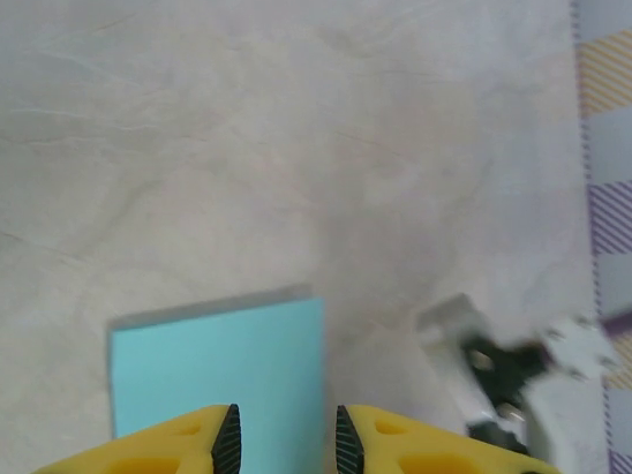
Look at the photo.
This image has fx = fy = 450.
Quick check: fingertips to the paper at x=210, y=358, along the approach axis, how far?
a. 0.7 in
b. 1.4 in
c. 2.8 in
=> c. 2.8 in
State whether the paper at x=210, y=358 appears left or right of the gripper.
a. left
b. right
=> a. left
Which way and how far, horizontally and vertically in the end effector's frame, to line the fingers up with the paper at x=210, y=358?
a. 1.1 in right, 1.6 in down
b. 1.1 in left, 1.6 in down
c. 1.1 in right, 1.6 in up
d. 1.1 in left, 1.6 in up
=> b. 1.1 in left, 1.6 in down
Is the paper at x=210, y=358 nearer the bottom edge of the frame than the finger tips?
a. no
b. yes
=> a. no
